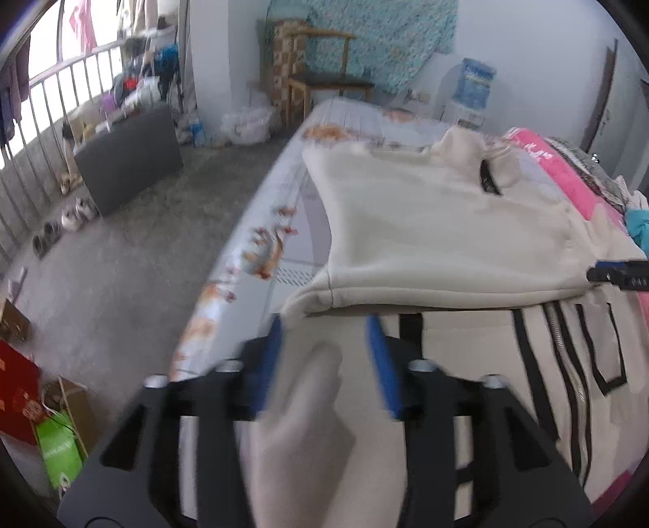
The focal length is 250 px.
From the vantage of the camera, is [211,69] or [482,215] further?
[211,69]

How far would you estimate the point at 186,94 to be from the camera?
1263 mm

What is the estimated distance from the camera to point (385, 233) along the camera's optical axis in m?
0.190

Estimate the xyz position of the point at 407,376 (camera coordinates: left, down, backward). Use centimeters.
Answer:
(-2.8, 4.0, -7.5)

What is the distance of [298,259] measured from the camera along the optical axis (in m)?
0.191

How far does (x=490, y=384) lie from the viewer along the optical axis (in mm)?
61

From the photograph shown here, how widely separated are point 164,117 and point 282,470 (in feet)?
4.447

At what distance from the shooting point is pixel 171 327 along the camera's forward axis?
630mm

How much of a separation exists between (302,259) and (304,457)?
0.453 feet

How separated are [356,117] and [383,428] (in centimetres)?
50.1

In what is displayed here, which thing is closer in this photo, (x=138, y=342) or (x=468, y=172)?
(x=468, y=172)

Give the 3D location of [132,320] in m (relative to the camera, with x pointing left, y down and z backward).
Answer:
(0.636, 0.202, -0.615)

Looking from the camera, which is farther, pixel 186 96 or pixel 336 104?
pixel 186 96

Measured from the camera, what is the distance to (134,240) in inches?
32.18

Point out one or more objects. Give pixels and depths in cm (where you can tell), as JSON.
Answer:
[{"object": "water bottle", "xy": [473, 87]}, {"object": "large cream jacket", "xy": [438, 228], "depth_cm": 20.6}, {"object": "concrete floor", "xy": [122, 260], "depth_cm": 75.0}, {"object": "bed sheet", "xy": [284, 244], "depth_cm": 20.1}, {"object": "chair", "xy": [325, 73], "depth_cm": 123.2}]

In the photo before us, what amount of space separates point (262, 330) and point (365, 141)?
31.9cm

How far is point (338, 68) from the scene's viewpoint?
1.429 m

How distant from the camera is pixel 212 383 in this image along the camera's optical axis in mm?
67
